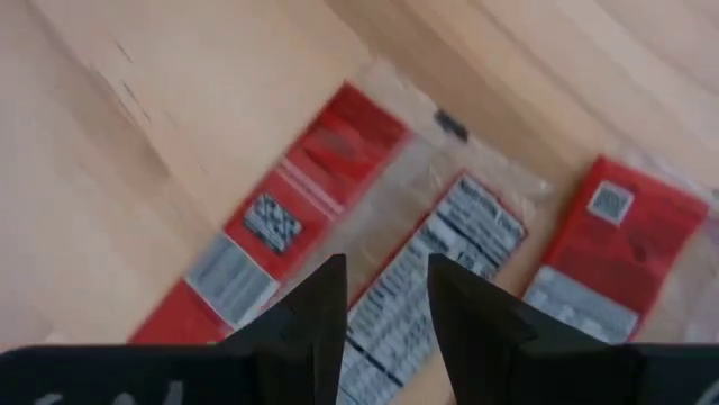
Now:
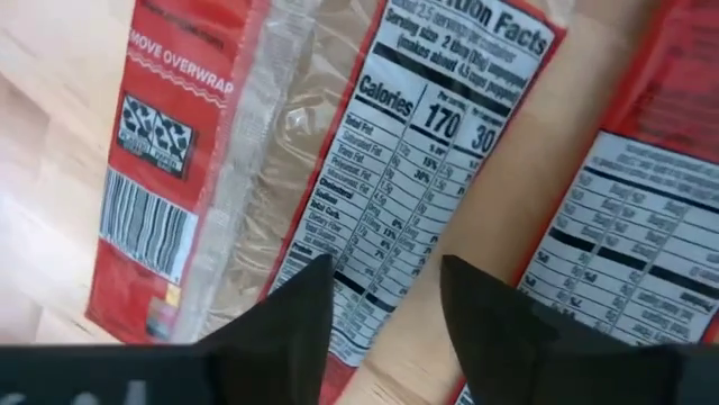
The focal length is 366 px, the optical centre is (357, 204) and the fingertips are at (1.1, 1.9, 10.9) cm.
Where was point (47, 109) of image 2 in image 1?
[172, 170]
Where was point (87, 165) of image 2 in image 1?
[183, 218]
